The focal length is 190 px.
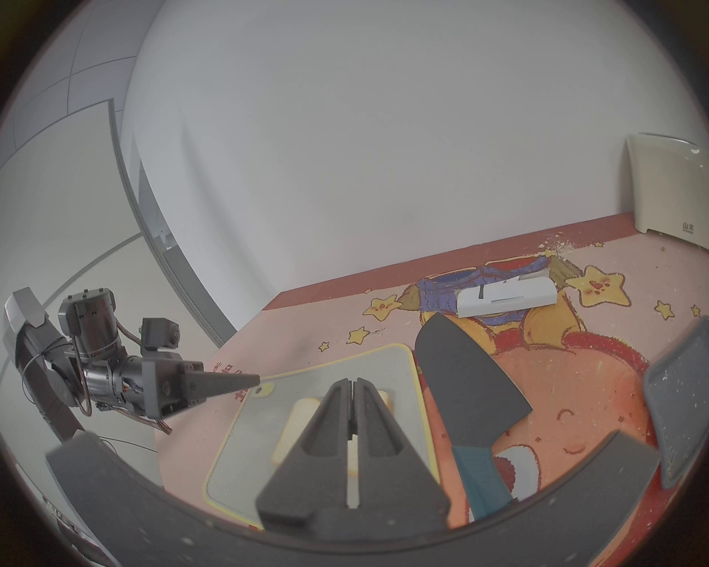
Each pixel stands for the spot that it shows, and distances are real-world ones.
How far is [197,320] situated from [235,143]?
550 mm

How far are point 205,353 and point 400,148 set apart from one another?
28.93 inches

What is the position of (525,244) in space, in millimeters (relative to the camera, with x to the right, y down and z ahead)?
(296, -69, 259)

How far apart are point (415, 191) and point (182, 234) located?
43.07 inches

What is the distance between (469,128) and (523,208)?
0.173m

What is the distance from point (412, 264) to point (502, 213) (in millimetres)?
209

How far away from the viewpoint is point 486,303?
186 millimetres

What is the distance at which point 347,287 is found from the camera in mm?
461

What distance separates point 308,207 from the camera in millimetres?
466

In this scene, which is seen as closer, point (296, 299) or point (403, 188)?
point (403, 188)

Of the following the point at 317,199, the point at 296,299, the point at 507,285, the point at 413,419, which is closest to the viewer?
the point at 413,419

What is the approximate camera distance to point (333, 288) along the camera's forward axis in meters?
0.501

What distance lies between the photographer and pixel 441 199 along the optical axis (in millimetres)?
329

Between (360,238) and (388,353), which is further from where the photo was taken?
(360,238)

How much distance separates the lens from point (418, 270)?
369 millimetres

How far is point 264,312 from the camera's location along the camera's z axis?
59.4cm

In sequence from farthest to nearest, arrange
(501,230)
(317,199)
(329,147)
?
1. (317,199)
2. (329,147)
3. (501,230)

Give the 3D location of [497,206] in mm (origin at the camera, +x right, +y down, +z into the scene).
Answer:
(265, -145, 287)

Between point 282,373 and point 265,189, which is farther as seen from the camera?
point 265,189

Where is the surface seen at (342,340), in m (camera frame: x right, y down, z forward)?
(-0.019, 0.086, 0.286)

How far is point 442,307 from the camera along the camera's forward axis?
246 mm

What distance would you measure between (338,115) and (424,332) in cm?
43.0

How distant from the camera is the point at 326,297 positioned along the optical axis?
0.469 meters
